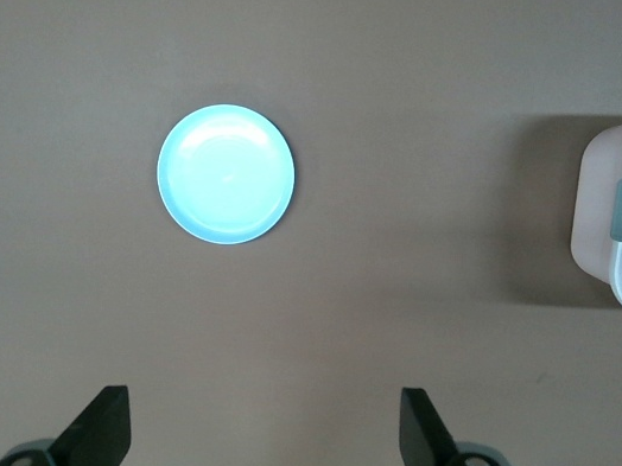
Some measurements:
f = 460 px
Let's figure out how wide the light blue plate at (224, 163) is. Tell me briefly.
The width of the light blue plate at (224, 163) is 18.4 centimetres.
